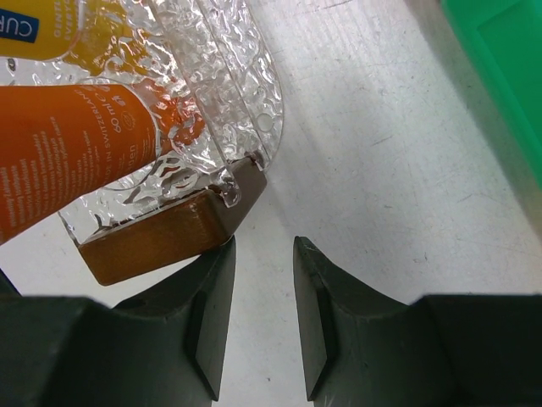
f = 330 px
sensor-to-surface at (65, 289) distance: 24 cm.
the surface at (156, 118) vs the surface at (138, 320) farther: The surface at (156, 118).
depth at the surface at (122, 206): 12 cm.
